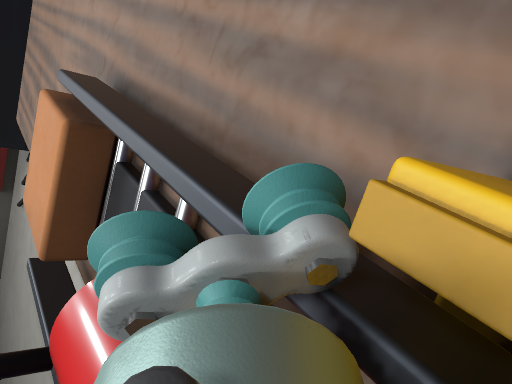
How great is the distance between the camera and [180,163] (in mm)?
196

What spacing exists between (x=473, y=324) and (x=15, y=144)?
1.671 metres

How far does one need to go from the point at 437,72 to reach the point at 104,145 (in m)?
0.299

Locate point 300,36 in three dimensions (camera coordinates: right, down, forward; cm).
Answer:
(2.3, -8.1, 21.1)

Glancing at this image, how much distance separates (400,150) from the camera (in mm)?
159

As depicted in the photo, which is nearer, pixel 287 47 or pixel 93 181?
pixel 287 47

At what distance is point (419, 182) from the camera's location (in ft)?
0.287

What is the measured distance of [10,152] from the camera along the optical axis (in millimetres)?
6793

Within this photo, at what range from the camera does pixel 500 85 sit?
132mm

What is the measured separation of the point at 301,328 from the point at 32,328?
226.14 inches

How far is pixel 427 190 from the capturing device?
86 mm

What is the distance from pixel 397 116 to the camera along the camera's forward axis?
0.162 meters

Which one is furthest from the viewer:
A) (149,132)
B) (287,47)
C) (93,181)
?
(93,181)

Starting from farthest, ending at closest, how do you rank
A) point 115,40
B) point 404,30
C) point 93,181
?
point 115,40
point 93,181
point 404,30

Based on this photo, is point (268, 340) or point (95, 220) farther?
point (95, 220)

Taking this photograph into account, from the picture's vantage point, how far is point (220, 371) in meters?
0.056

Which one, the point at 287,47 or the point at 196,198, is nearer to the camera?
the point at 196,198

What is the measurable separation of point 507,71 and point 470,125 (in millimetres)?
20

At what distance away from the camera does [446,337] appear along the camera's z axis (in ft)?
0.348

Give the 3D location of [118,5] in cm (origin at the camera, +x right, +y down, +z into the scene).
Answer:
(-15.5, -21.0, 45.5)

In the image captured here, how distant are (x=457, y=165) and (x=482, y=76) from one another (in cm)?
3.1

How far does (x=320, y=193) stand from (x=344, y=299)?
0.097 feet

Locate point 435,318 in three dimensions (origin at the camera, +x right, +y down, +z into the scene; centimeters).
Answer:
(5.1, 3.6, 11.5)
